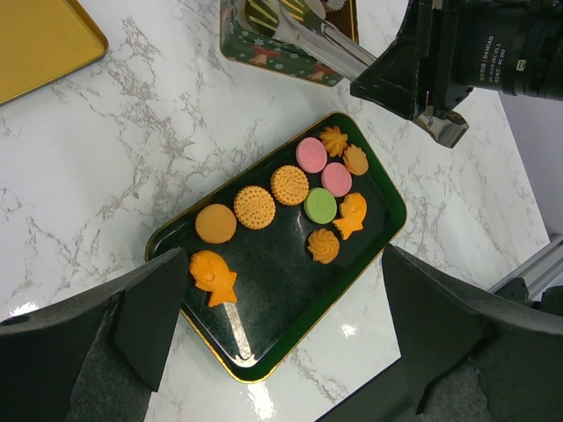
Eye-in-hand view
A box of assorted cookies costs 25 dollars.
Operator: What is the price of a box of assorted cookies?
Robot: 25 dollars
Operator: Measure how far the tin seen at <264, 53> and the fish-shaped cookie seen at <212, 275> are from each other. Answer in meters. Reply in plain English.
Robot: The fish-shaped cookie seen at <212, 275> lies at a distance from the tin seen at <264, 53> of about 0.26 metres.
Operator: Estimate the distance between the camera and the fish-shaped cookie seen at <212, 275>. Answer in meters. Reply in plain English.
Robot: The estimated depth of the fish-shaped cookie seen at <212, 275> from the camera is 0.34 metres.
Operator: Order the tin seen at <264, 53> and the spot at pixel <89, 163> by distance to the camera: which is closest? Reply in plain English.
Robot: Comparing the tin seen at <264, 53> with the spot at pixel <89, 163>, the nearer to the camera is the spot at pixel <89, 163>.
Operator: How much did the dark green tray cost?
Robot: The photo doesn't show its price, so I can't tell.
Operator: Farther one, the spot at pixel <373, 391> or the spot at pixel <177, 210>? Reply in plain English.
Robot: Checking the spot at pixel <373, 391> against the spot at pixel <177, 210>, the farther from the camera turns out to be the spot at pixel <373, 391>.
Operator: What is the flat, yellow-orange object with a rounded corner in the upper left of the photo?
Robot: A tray or tin lid
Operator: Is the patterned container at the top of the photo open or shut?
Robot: It is open at the top.
